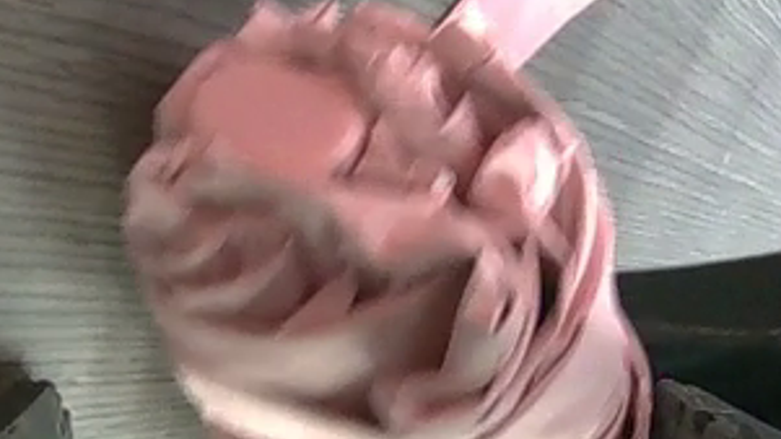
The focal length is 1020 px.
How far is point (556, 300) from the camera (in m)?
0.123
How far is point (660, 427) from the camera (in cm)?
14.1
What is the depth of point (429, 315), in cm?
11.7
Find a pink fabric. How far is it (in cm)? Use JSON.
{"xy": [372, 235], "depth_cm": 11.2}
